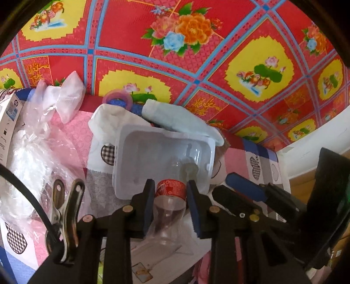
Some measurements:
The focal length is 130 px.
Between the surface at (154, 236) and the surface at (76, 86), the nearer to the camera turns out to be the surface at (154, 236).
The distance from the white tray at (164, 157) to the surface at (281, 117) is 11.0 in.
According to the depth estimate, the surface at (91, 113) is 6.4 in from the camera.
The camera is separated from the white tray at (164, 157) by 6.3 in.
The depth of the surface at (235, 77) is 6.1 in.
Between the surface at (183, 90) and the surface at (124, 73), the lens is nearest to the surface at (124, 73).
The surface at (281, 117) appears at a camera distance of 8.7 in.
